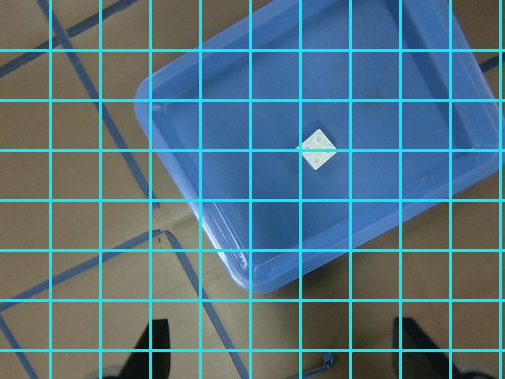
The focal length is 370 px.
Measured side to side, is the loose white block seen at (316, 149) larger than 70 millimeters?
no
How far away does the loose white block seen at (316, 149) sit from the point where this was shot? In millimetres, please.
395 millimeters
